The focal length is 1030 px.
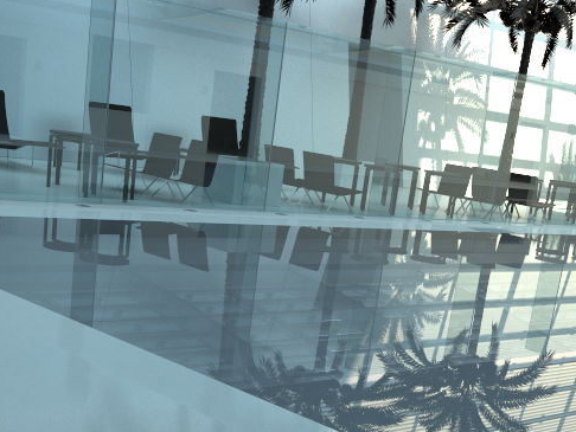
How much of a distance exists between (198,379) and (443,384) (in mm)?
1634

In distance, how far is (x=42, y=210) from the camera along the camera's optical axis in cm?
1242

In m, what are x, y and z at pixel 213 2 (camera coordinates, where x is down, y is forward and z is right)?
(-4.32, 22.89, -1.53)

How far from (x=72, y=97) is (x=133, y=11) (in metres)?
1.36

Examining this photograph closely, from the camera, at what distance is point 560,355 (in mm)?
7838

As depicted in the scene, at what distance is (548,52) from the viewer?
28255 millimetres

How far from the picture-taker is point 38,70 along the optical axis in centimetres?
1279

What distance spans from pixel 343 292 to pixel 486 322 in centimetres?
135

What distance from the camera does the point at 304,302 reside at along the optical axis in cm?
870

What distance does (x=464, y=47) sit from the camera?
28.8 m

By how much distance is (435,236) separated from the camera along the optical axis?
52.1 feet

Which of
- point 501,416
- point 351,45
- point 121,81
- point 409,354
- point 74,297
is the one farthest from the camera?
point 351,45

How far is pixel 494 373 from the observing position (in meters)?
6.92

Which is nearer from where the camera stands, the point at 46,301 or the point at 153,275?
the point at 46,301

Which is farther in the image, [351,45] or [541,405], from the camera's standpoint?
[351,45]

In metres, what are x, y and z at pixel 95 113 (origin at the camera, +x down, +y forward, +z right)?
(-1.23, 13.40, -2.39)

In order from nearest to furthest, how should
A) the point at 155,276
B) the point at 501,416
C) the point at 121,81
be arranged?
the point at 501,416 → the point at 155,276 → the point at 121,81

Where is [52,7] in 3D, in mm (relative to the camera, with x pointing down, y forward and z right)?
(-2358, 12822, -2731)

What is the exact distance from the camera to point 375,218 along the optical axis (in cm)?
1699

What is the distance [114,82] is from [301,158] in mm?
3466

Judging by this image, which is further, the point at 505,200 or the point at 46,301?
the point at 505,200

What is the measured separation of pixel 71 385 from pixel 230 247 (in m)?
6.33

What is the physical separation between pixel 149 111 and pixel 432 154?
5.86 metres
